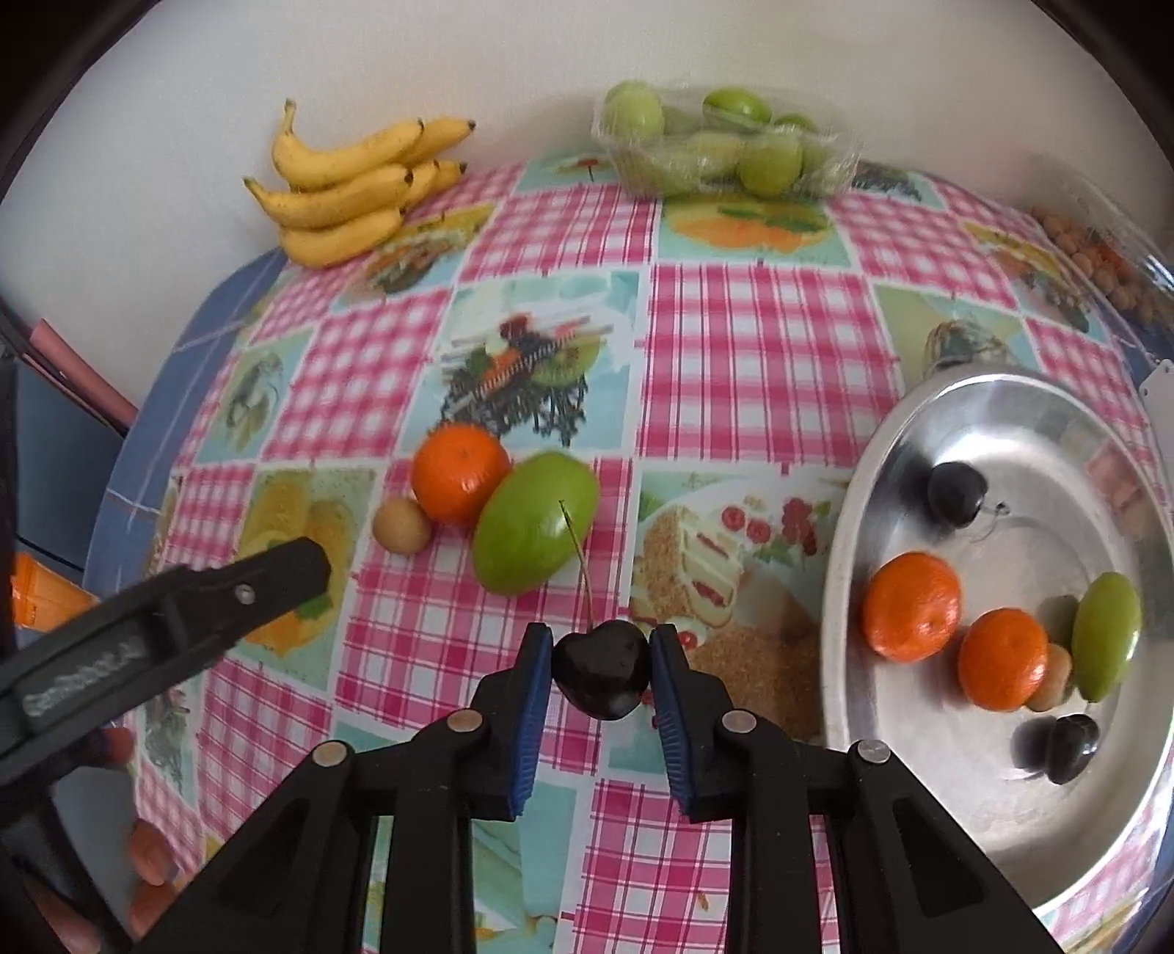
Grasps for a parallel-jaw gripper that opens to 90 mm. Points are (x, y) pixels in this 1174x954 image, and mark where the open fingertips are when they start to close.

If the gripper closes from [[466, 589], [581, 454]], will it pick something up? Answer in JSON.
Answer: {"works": true}

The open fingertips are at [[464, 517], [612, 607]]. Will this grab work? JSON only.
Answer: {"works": true}

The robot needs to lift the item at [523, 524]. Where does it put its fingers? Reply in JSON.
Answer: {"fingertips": [[489, 616], [594, 460]]}

